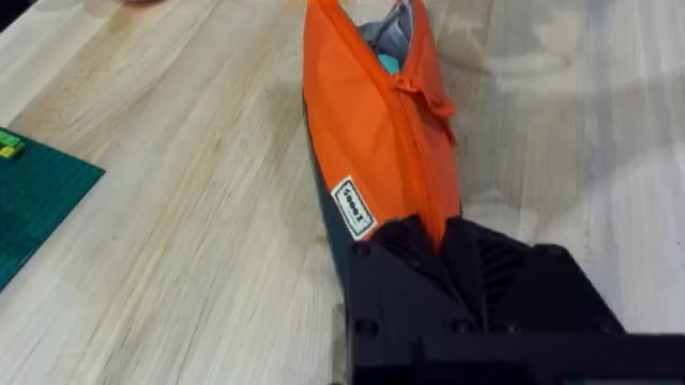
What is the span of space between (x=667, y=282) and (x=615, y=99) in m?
0.166

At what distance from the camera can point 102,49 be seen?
0.367m

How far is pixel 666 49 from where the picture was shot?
37.5cm

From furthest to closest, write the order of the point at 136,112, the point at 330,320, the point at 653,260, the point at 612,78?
the point at 612,78 > the point at 136,112 > the point at 653,260 > the point at 330,320

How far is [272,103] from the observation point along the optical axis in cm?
33.5

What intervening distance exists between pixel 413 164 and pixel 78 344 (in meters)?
0.227

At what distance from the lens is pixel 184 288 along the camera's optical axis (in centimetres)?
25.5

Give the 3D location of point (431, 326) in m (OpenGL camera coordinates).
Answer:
(0.025, -0.035, -0.105)

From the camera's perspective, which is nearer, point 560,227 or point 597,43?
point 560,227

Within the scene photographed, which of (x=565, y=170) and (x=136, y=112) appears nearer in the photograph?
(x=565, y=170)

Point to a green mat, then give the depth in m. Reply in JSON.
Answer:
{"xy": [31, 203], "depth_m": 0.282}

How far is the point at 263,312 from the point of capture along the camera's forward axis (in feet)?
0.812

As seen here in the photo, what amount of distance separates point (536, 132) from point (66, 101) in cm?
39.9

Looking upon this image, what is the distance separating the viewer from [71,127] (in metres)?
0.320

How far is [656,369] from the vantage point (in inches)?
3.35

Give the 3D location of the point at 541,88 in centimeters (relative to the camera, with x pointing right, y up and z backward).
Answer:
(18.0, 9.6, -34.7)

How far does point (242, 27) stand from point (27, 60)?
19.8cm

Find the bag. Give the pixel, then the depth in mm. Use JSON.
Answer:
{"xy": [374, 139], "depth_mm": 208}

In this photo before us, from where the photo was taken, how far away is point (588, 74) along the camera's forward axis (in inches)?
14.06
